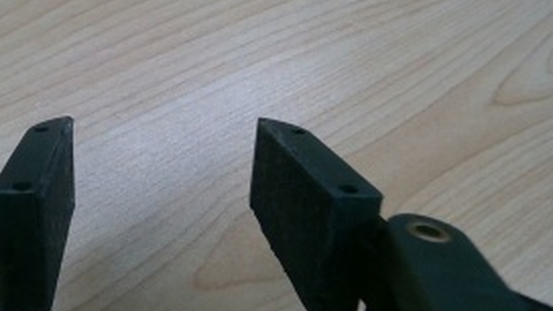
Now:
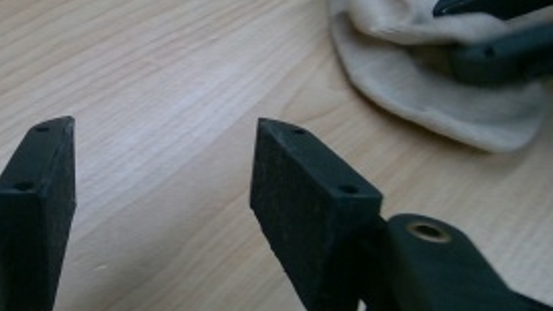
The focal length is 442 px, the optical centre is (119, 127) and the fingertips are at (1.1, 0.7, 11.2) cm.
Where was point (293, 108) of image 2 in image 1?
[508, 88]
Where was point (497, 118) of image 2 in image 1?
out of view
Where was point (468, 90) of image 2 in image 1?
out of view
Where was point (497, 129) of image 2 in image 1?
out of view
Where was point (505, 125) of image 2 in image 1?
out of view
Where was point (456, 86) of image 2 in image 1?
out of view
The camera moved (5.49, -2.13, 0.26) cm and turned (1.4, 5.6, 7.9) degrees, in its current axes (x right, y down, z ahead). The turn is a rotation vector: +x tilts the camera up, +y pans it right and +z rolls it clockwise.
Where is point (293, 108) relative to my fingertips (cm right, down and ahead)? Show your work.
Match in image 1: (508, 88)
Lens distortion: small
Without the rotation = (508, 88) rotated by (-1.4, -5.6, -7.9) degrees = (429, 55)
Parallax in x = 429 - 293 = 136 px
Pixels from centre = 429 - 119 = 310 px
Depth = (focal length × move right - pixels from centre × move ahead) / parallax = (442 × 5.49 - 310 × 0.26) / 136 = (2426.58 - 80.6) / 136 = 2345.98 / 136 = 17.2 cm
Right of the camera = (x - centre x) × depth / focal length = (293 - 119) × 17.2 / 442 = 6.8 cm
Down from the camera = (y - centre y) × depth / focal length = (108 - 127) × 17.2 / 442 = -0.7 cm
From the fingertips = (right, down, depth) - fingertips = (6.8, -0.7, 17.2) - (1.1, 0.7, 11.2) = (5.7, -1.4, 6.0) cm
Between the fingers? no
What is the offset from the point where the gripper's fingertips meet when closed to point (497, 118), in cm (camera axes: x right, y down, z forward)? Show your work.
Match in image 1: out of view, so can't triangulate
Estimated depth ≈ 15.8 cm
Right of the camera ≈ 13.7 cm
Down from the camera ≈ -0.3 cm
From the fingertips = (right, down, depth) - fingertips = (13.7, -0.3, 15.8) - (1.1, 0.7, 11.2) = (12.6, -1.0, 4.6) cm
Between the fingers? no
